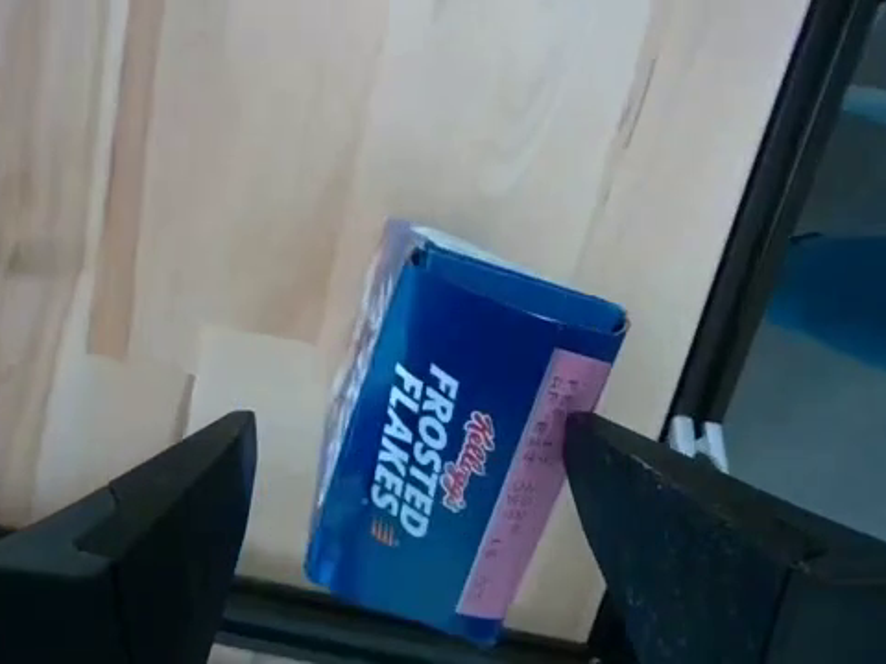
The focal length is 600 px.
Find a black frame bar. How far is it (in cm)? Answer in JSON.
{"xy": [755, 240], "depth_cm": 22.0}
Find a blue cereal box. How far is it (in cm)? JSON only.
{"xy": [462, 460], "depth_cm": 11.2}
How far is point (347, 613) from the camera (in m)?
0.25
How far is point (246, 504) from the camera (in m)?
0.10
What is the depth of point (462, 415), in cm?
11.0
